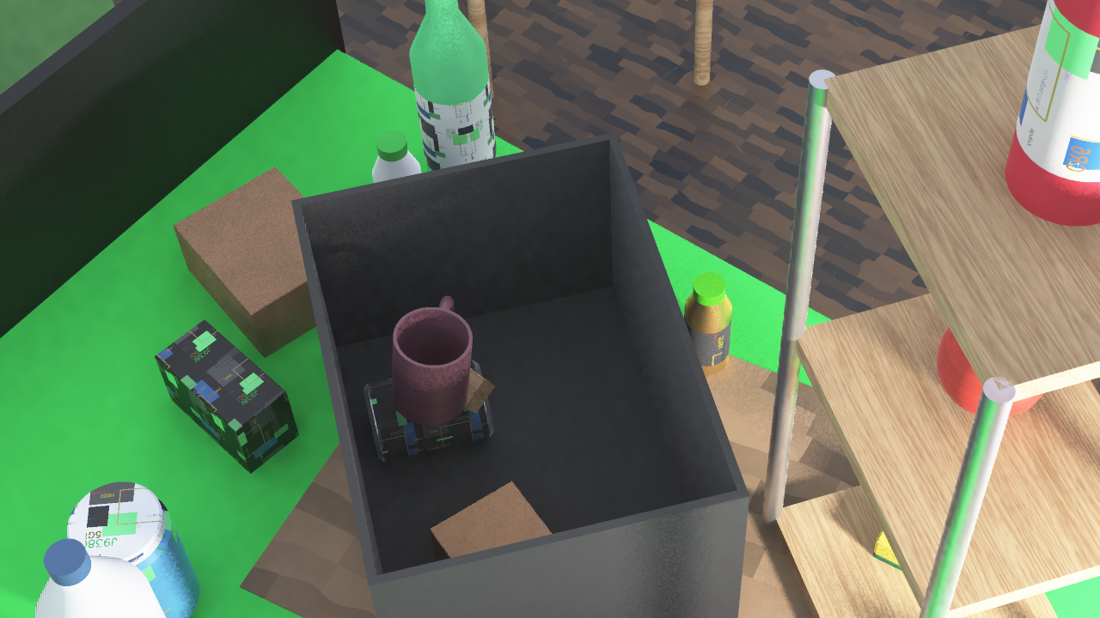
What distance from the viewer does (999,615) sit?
1.462 metres

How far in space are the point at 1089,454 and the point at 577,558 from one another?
15.44 inches

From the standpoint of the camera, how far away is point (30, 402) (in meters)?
1.669

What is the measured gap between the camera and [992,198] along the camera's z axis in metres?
1.031

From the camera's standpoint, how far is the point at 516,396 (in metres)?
1.640

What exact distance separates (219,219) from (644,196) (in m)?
1.219

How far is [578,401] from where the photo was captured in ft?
5.361

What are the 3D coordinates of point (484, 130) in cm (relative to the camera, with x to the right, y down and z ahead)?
(-6.7, -18.3, 173.0)

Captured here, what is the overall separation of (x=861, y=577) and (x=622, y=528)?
0.295 m

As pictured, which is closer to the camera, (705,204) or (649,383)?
(649,383)

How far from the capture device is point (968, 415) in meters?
1.263

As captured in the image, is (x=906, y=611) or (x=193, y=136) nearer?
(x=906, y=611)

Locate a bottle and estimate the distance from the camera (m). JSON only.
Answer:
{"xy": [709, 321], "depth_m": 1.584}

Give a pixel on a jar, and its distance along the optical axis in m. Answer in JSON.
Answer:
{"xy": [138, 541], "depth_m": 1.406}

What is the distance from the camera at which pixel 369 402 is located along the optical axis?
155.6 cm

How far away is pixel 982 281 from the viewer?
39.10 inches

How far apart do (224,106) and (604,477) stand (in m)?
0.606

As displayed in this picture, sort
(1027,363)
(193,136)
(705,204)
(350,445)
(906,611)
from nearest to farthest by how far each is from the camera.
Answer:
(1027,363) → (350,445) → (906,611) → (193,136) → (705,204)

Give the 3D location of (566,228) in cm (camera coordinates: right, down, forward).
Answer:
(1.6, -7.7, 162.9)
